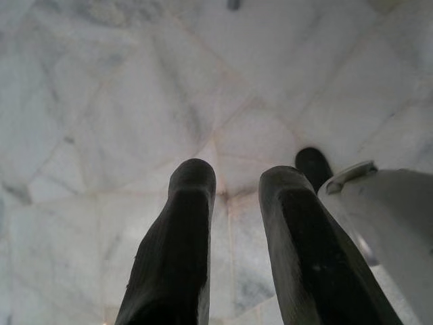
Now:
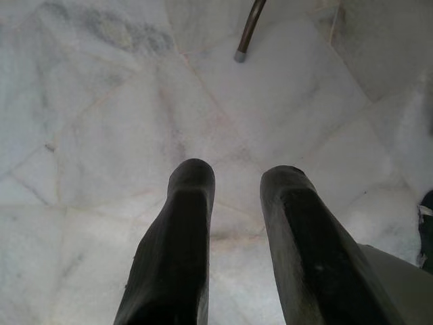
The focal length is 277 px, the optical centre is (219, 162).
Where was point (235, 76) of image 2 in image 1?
[232, 26]
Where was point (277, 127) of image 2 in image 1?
[285, 67]
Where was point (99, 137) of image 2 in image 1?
[112, 119]
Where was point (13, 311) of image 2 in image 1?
[69, 298]
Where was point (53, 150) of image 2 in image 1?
[72, 141]
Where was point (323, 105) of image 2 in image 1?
[330, 32]
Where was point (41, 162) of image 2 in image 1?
[64, 155]
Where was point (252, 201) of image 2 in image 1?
[273, 149]
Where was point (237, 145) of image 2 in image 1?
[247, 96]
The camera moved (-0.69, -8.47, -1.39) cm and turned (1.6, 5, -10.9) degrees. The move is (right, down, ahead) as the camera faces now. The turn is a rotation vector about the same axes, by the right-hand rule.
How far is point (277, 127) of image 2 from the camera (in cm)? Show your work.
Match in image 1: (285, 67)
Lens distortion: small
With the camera's turn undone = (285, 67) rotated by (-1.6, -5, 10.9) degrees = (275, 89)
Shift in y = 89 − 127 = -38 px
Pixels from centre = 89 − 162 = -73 px
Depth = (focal length × move down − pixels from centre × move ahead) ÷ shift = (277 × (-8.47) − (-73) × (-1.39)) ÷ (-38) = (-2346.19 − 101.47) ÷ (-38) = -2447.66 ÷ (-38) = 64.4 cm
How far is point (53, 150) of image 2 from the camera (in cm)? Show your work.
Match in image 1: (72, 141)
Lens distortion: small
With the camera's turn undone = (72, 141) rotated by (-1.6, -5, 10.9) degrees = (46, 117)
Shift in y = 117 − 150 = -33 px
Pixels from centre = 117 − 162 = -45 px
Depth = (focal length × move down − pixels from centre × move ahead) ÷ shift = (277 × (-8.47) − (-45) × (-1.39)) ÷ (-33) = (-2346.19 − 62.55) ÷ (-33) = -2408.74 ÷ (-33) = 73.0 cm
